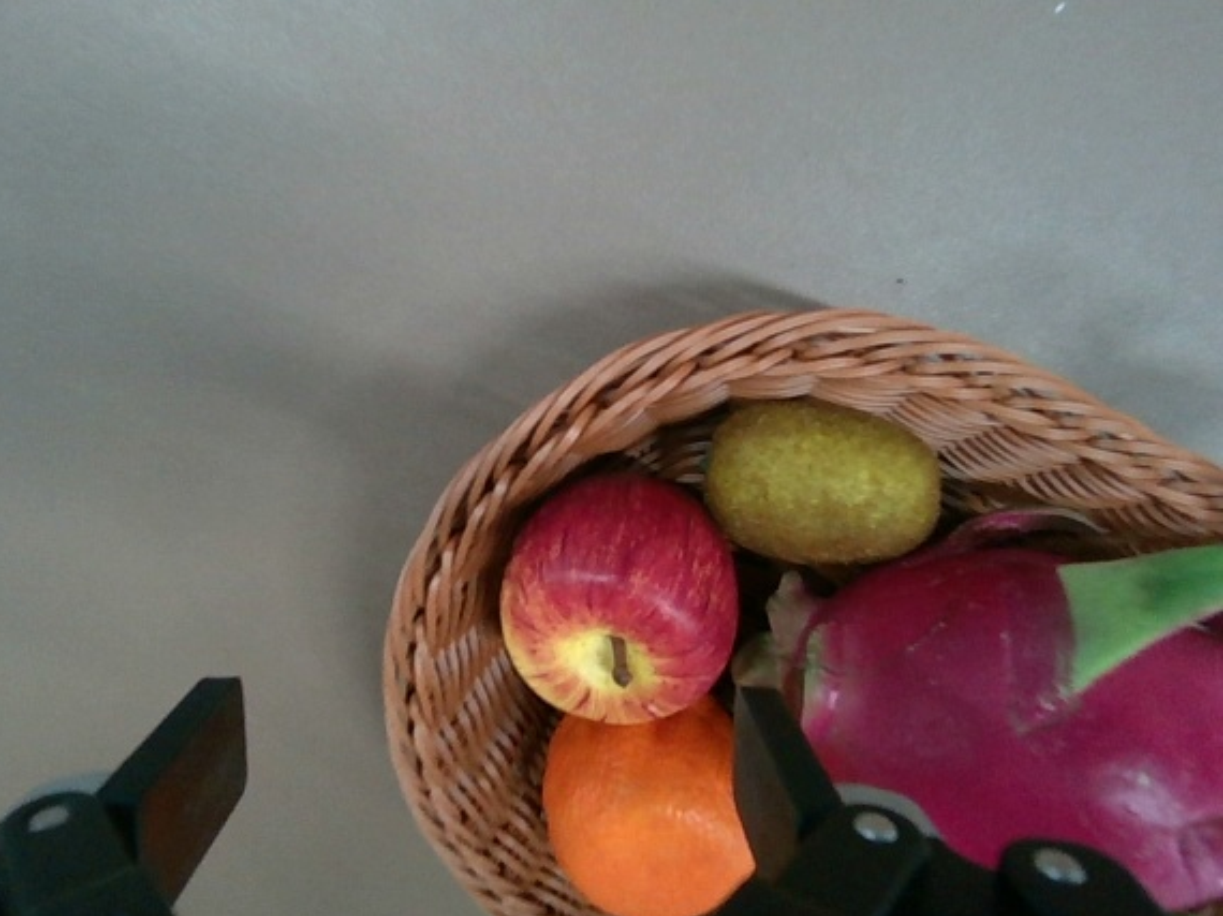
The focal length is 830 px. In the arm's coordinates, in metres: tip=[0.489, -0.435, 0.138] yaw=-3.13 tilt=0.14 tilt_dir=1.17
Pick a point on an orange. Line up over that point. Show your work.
Orange: pixel (649, 839)
Going straight down, the gripper lands at: (519, 590)
Offset right in the image ~ 0.037 m
Offset up in the image ~ -0.078 m
Image right, in the arm's axes = (cos(yaw), sin(yaw)) = (cos(-3.13), sin(-3.13)) = (-1.000, -0.012)
Image up, in the arm's axes = (-sin(yaw), cos(yaw)) = (0.012, -1.000)
Move = offset right * image right + offset up * image up = 0.037 * (-1.000, -0.012) + (-0.078) * (0.012, -1.000) = (-0.038, 0.078) m
Target = tip + move = (0.489, -0.435) + (-0.038, 0.078) = (0.451, -0.357) m
Length of the move = sqrt((-0.038)**2 + 0.078**2) = 0.087 m
Lined up to begin with (within 0.02 m)? 0.087 >= 0.02, so no
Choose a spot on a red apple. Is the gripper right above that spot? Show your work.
Red apple: pixel (619, 580)
Going straight down, the gripper lands at: (519, 590)
Offset right in the image ~ 0.027 m
Offset up in the image ~ 0.007 m
Image right, in the arm's axes = (cos(yaw), sin(yaw)) = (cos(-3.13), sin(-3.13)) = (-1.000, -0.012)
Image up, in the arm's axes = (-sin(yaw), cos(yaw)) = (0.012, -1.000)
Move = offset right * image right + offset up * image up = 0.027 * (-1.000, -0.012) + 0.007 * (0.012, -1.000) = (-0.027, -0.007) m
Target = tip + move = (0.489, -0.435) + (-0.027, -0.007) = (0.462, -0.442) m
Length of the move = sqrt((-0.027)**2 + (-0.007)**2) = 0.028 m
Lined up (within 0.02 m)? 0.028 >= 0.02, so no
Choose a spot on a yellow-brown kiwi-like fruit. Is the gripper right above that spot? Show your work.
Yellow-brown kiwi-like fruit: pixel (809, 483)
Going straight down, the gripper lands at: (519, 590)
Offset right in the image ~ 0.080 m
Offset up in the image ~ 0.028 m
Image right, in the arm's axes = (cos(yaw), sin(yaw)) = (cos(-3.13), sin(-3.13)) = (-1.000, -0.012)
Image up, in the arm's axes = (-sin(yaw), cos(yaw)) = (0.012, -1.000)
Move = offset right * image right + offset up * image up = 0.080 * (-1.000, -0.012) + 0.028 * (0.012, -1.000) = (-0.080, -0.029) m
Target = tip + move = (0.489, -0.435) + (-0.080, -0.029) = (0.409, -0.464) m
Length of the move = sqrt((-0.080)**2 + (-0.029)**2) = 0.085 m
Lined up (within 0.02 m)? 0.085 >= 0.02, so no
